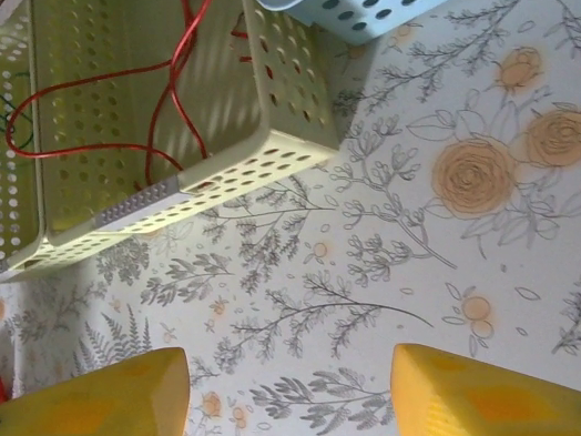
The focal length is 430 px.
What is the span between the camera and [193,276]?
1.090 feet

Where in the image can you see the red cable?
(190, 27)

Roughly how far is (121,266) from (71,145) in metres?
0.116

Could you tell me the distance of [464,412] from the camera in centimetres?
6.5

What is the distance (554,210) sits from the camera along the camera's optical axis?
196mm

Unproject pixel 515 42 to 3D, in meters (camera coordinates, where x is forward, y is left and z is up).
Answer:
(0.208, -0.110, 0.086)

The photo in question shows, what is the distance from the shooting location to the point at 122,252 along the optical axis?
0.388 metres

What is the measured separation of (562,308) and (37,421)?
0.204 metres

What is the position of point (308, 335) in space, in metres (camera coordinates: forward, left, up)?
(0.269, -0.011, -0.072)

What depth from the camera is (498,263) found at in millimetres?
209

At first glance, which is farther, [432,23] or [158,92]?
[158,92]

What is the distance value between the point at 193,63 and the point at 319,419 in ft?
0.893

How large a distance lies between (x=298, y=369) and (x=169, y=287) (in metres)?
0.133

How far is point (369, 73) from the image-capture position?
253 millimetres

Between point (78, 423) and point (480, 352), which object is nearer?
point (78, 423)

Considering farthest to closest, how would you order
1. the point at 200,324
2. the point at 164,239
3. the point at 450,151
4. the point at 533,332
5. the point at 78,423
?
the point at 164,239 > the point at 200,324 > the point at 450,151 > the point at 533,332 > the point at 78,423

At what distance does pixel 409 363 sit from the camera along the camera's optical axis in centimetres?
8.3

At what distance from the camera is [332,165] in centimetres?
26.5
